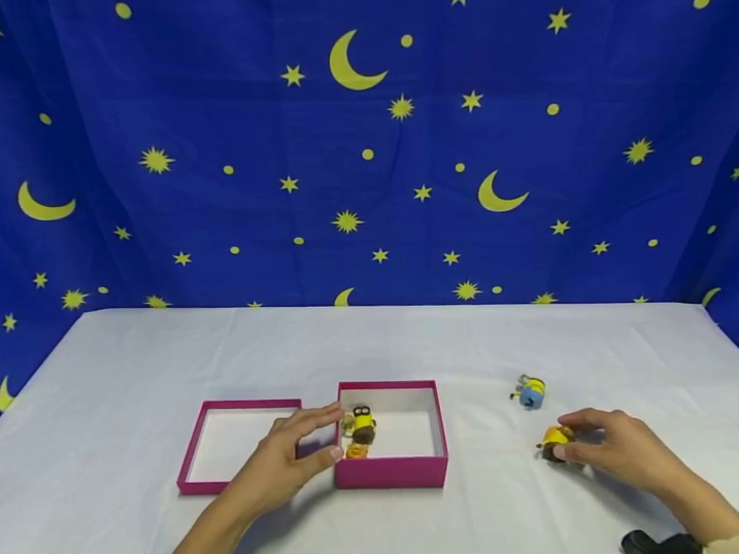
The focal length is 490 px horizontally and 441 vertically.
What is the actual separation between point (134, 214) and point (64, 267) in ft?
0.528

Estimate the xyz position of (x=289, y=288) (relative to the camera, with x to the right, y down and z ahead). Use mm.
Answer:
(-129, 21, 781)

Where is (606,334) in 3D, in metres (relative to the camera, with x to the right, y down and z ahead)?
(0.358, 0.098, 0.740)

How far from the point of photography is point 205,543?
0.382 meters

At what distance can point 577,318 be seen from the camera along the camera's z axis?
774mm

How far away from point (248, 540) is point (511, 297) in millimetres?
542

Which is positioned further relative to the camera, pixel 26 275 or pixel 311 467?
pixel 26 275

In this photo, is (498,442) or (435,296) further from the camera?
(435,296)

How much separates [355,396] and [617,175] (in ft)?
1.584

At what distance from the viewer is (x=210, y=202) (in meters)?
0.686

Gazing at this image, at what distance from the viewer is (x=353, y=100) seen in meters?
0.617

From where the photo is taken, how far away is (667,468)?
1.432ft

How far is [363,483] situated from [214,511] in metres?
0.169

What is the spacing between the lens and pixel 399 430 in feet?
1.884

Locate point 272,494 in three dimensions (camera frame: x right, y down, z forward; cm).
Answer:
(-8.7, 21.8, 42.7)

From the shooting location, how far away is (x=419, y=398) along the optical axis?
0.589 meters

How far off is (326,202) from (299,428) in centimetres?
36.7

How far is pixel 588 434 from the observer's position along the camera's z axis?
0.569 metres

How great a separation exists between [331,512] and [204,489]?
0.140 m

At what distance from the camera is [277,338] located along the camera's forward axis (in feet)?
2.427

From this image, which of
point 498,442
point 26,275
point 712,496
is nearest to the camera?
point 712,496

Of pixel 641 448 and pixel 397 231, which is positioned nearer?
pixel 641 448

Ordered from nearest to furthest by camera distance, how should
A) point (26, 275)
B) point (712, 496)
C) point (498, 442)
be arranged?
point (712, 496) → point (498, 442) → point (26, 275)
